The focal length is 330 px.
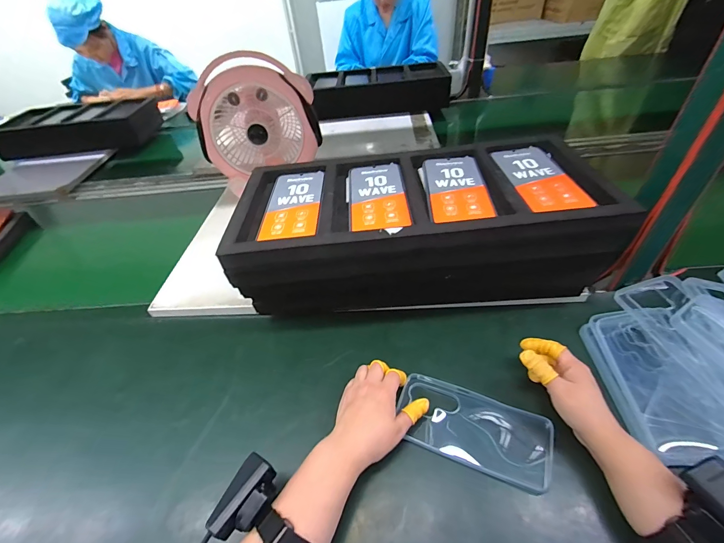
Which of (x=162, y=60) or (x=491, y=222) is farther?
(x=162, y=60)

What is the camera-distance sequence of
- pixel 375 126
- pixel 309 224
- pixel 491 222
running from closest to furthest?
pixel 491 222 → pixel 309 224 → pixel 375 126

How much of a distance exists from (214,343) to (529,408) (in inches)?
17.75

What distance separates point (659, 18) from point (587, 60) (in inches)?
9.45

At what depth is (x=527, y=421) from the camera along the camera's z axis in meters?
0.391

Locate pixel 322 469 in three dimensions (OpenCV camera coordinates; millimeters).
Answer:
(-39, 196, 330)

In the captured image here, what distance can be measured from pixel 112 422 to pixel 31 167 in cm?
113.4

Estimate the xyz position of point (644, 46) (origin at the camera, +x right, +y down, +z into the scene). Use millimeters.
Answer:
(1144, -909, 1349)

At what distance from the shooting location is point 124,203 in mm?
896

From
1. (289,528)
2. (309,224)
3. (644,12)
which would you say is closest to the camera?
(289,528)

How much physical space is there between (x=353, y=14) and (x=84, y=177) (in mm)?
1237

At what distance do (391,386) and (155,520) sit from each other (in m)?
0.298

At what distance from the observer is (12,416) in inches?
18.35

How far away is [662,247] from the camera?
17.51 inches

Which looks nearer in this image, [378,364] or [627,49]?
[378,364]

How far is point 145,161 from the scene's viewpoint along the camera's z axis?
116.2 centimetres

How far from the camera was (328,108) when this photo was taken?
1.141 m

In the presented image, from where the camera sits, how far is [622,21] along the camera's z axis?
4.427 feet

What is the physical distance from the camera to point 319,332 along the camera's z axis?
0.521 m

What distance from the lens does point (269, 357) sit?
49.7 centimetres

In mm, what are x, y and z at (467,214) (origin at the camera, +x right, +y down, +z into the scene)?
(129, -70, 408)

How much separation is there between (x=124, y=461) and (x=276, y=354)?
0.216 meters

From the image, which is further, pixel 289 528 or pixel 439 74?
pixel 439 74
